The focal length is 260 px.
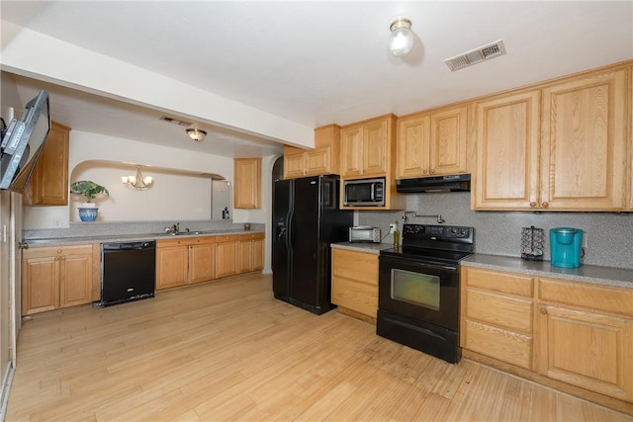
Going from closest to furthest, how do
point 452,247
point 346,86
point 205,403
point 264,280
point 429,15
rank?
point 429,15, point 205,403, point 346,86, point 452,247, point 264,280

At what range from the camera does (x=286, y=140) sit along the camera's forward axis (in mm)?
3152

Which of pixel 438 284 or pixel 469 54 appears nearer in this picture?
pixel 469 54

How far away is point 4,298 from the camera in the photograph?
6.41 ft

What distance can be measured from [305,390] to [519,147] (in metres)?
2.63

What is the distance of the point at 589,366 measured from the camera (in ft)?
5.88

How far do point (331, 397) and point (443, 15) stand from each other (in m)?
2.49

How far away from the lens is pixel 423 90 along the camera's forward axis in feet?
7.65

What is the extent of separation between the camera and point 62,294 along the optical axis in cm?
325

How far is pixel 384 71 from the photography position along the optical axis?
79.7 inches

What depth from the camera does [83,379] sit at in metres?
2.00

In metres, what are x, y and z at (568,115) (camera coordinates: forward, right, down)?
(2.05, 1.96, -0.75)

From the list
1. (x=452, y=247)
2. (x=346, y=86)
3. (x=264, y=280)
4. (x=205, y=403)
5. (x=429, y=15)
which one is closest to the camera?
(x=429, y=15)

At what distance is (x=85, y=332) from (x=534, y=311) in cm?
416

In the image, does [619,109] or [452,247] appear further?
[452,247]

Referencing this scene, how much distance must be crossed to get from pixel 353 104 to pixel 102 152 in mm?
3718

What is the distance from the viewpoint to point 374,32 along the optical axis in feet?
5.18

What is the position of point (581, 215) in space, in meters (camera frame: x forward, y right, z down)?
(2.24, 2.25, 0.04)

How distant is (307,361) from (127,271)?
9.52 feet

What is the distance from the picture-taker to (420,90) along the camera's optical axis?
233 centimetres

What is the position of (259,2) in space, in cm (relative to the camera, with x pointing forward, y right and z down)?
(136, -29, -107)

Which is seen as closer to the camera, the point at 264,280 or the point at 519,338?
the point at 519,338

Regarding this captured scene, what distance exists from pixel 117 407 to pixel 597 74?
408cm
